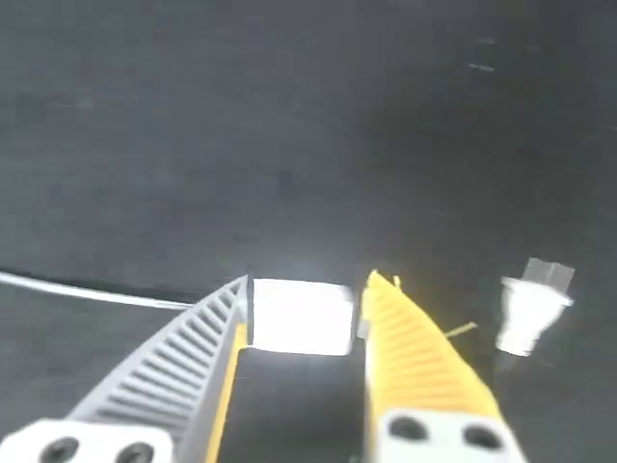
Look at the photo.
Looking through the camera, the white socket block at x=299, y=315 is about 20.6cm away.
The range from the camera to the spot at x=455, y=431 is 7.1cm.
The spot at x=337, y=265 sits 21.3cm from the camera.
